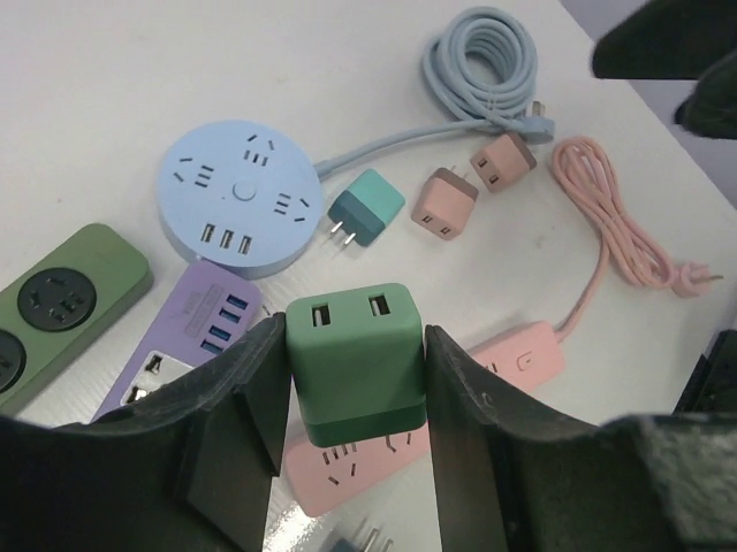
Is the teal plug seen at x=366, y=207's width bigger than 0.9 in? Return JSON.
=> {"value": true}
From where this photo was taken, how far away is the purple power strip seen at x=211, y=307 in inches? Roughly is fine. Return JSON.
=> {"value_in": 11}
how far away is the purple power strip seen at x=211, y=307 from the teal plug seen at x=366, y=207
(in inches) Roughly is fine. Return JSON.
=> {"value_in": 5}
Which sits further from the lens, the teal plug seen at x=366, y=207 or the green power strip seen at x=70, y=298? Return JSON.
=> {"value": "teal plug"}
